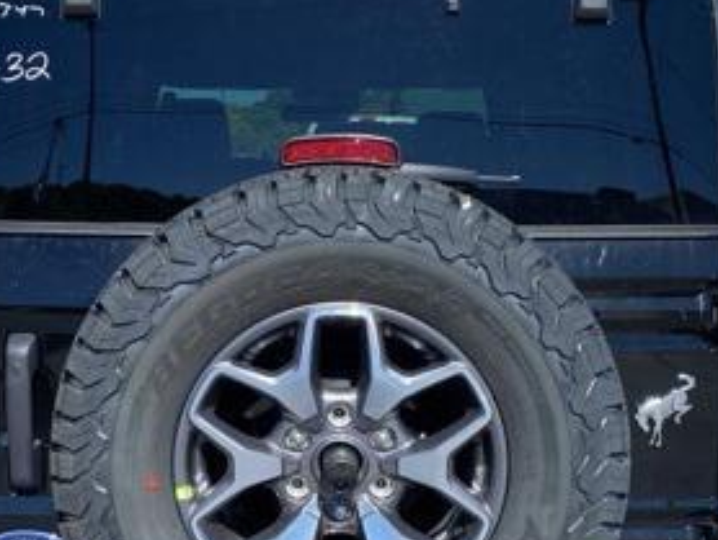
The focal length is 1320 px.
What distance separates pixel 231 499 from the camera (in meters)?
2.28

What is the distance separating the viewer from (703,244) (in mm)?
2602

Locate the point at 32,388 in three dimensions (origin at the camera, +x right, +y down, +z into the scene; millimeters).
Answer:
(-611, 222, 2448)

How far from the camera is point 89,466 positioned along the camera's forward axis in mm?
2197

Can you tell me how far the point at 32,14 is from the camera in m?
2.69

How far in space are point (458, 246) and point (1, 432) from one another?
0.95 metres

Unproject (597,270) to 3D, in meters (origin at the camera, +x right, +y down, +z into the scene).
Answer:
(0.46, 0.00, 2.54)

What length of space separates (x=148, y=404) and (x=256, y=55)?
2.79ft

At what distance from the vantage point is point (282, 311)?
223 cm

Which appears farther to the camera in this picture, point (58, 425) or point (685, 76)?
point (685, 76)

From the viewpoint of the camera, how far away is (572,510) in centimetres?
223

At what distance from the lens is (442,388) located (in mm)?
2357

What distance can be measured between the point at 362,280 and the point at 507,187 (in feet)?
1.82

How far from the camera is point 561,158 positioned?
2668mm

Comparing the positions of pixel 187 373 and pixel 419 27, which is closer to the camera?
pixel 187 373

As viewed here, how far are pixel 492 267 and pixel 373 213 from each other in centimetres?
22

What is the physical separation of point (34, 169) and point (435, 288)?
0.90m

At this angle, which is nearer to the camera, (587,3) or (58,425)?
(58,425)

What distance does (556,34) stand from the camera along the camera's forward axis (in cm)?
271

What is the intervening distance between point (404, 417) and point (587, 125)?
73cm

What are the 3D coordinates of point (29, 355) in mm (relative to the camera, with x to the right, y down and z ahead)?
(-613, 159, 2443)
